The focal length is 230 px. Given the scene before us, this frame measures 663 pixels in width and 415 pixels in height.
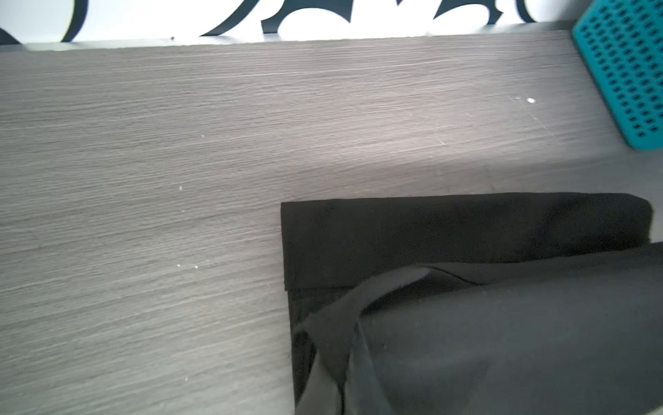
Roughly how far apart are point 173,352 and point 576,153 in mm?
496

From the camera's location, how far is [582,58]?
347 mm

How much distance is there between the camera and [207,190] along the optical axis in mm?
231

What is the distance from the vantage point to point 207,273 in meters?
0.21

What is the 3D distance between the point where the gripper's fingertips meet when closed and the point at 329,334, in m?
0.02

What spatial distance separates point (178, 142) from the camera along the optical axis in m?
0.24

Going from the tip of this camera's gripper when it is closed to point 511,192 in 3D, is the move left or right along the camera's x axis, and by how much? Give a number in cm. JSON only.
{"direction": "right", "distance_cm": 20.5}

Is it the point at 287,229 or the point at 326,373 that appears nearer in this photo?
the point at 326,373

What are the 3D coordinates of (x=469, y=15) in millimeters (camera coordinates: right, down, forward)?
(194, -257, 347)

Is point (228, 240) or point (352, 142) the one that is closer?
point (228, 240)

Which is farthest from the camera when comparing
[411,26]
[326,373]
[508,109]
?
[411,26]

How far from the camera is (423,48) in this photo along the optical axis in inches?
12.37

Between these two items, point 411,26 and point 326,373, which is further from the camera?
point 411,26

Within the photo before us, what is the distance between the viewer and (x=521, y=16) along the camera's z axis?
0.37 metres

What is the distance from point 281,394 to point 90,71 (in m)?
0.36

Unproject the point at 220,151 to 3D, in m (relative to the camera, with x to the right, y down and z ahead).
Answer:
(-0.125, -0.047, 0.243)

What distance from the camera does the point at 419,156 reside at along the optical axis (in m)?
0.27

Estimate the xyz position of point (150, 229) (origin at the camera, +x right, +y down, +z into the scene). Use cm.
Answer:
(-17.7, 2.6, 21.6)

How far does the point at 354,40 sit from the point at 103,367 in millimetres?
398

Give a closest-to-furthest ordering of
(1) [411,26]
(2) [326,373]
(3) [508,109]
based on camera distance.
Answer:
(2) [326,373], (3) [508,109], (1) [411,26]

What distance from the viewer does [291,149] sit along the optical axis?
0.832ft

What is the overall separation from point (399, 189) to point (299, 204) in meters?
0.11

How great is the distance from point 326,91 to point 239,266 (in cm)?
20.5

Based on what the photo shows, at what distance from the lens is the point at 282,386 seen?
0.651 feet

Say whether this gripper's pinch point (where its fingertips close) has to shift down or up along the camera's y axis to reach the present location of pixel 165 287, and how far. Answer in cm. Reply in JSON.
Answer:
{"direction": "down", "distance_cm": 2.3}

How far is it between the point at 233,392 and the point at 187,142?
223 millimetres

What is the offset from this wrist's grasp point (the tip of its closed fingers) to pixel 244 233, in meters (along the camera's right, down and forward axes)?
(-0.092, -0.019, 0.131)
